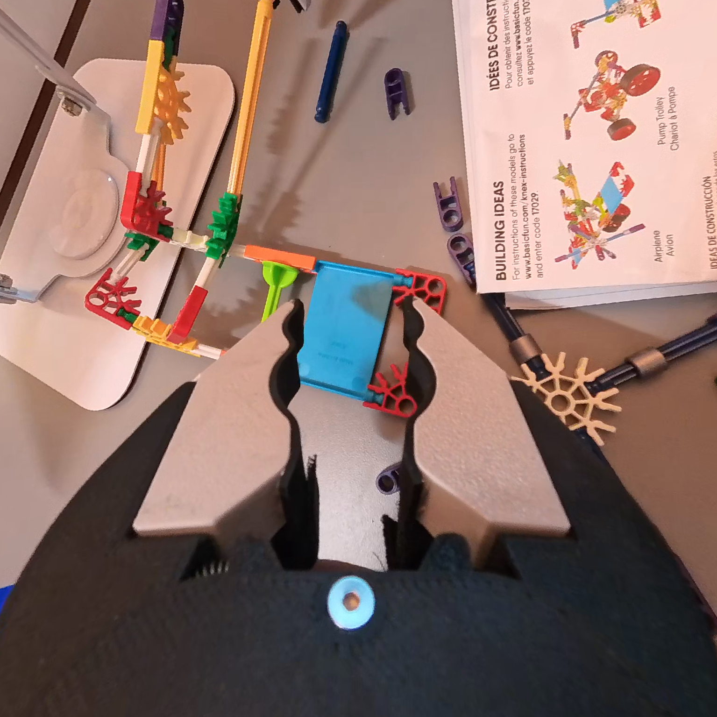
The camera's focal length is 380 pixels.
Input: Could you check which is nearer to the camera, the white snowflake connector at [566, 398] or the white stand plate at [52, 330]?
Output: The closer one is the white snowflake connector.
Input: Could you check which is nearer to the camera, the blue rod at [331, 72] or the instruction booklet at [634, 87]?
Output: The closer one is the instruction booklet.
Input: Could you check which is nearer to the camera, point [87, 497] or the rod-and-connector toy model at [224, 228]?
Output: The closer one is point [87, 497].
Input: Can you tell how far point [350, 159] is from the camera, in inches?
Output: 7.5 in or so.
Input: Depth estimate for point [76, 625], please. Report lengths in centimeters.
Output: Its depth is about 5.2 cm.
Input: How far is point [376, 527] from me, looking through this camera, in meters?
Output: Close to 0.168 m.
